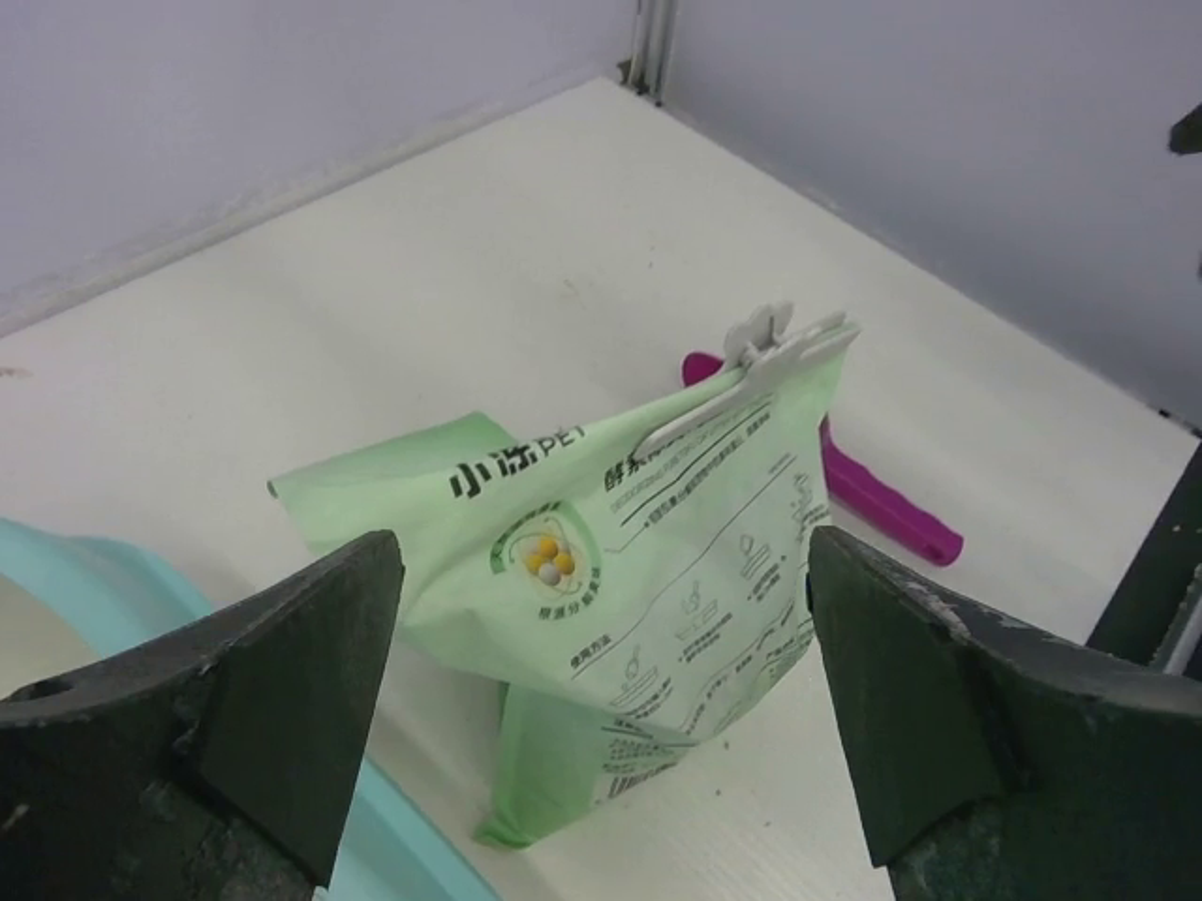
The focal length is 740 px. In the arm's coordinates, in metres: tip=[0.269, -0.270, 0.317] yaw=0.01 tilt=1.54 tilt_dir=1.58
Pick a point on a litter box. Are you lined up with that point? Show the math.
Litter box: pixel (85, 573)
Where the gripper would land, going straight down: (559, 828)
Error right in the picture: about -0.203 m
Error up in the picture: about 0.070 m
Picture right, in the arm's axes = (cos(yaw), sin(yaw)) = (cos(0.01), sin(0.01)) = (1.000, 0.010)
Picture up, in the arm's axes = (-sin(yaw), cos(yaw)) = (-0.010, 1.000)
Move = error right * picture right + error up * picture up = -0.203 * (1.000, 0.010) + 0.070 * (-0.010, 1.000) = (-0.204, 0.068) m
New position = tip + move = (0.269, -0.270) + (-0.204, 0.068) = (0.065, -0.202) m
Length of the move = sqrt((-0.204)^2 + 0.068^2) = 0.215 m
Lined up (within 0.02 m)? 0.215 >= 0.02, so no
